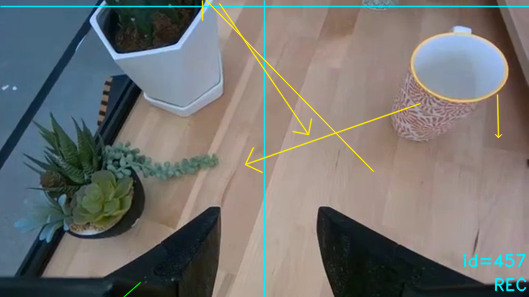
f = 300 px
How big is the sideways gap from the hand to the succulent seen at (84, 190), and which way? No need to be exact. The lateral move that lines the hand up with the succulent seen at (84, 190) is 0.18 meters left.
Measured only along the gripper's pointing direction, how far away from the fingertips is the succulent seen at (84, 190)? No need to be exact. The forward offset of the succulent seen at (84, 190) from the gripper's fingertips along the approach axis is 0.19 meters.
